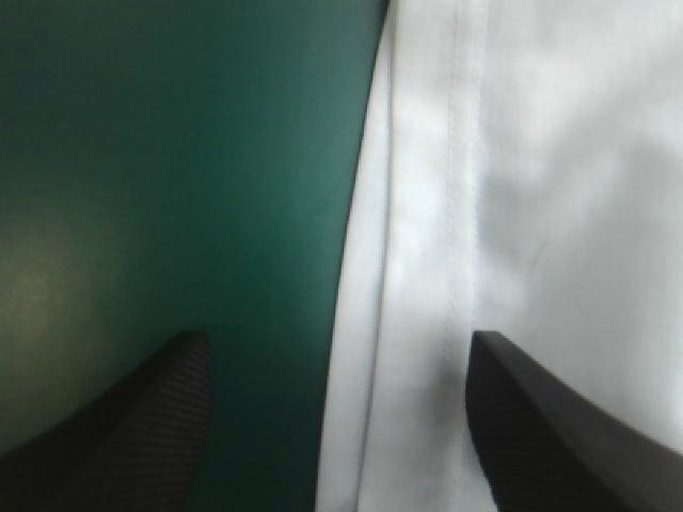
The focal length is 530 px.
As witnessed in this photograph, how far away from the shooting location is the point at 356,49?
0.429ft

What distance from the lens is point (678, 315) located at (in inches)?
5.41

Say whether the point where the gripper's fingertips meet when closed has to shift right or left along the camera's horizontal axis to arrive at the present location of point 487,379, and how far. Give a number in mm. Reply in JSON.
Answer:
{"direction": "right", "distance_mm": 28}

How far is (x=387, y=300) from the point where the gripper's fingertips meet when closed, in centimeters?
1.9

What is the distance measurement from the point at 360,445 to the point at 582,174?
87 millimetres

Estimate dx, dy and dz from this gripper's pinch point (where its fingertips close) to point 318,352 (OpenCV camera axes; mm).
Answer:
(-6, -2, 6)

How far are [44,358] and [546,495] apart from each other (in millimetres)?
104

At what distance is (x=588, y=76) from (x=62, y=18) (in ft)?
0.42

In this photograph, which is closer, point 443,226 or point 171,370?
point 171,370

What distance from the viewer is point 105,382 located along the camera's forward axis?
11.9 cm

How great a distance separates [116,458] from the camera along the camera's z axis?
0.07 m

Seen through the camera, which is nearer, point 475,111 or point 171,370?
point 171,370

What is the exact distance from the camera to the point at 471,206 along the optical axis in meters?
0.13

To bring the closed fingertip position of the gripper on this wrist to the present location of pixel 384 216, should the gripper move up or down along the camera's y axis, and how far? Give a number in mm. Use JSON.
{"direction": "up", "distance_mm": 35}

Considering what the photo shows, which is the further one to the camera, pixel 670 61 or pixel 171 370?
pixel 670 61

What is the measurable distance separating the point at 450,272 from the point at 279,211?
0.146 feet

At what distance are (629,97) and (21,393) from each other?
16.1 cm

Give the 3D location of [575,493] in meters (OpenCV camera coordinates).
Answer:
(0.032, 0.035, 0.071)

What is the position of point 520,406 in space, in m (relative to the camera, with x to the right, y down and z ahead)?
(0.031, 0.030, 0.091)

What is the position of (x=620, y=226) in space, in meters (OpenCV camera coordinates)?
(0.072, -0.001, 0.136)

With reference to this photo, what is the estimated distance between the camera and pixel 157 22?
12.4cm

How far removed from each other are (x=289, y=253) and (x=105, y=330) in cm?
4.5

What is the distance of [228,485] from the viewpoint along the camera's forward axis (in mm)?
121

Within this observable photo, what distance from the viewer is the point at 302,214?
0.13m

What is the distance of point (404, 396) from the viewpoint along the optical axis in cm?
12.6
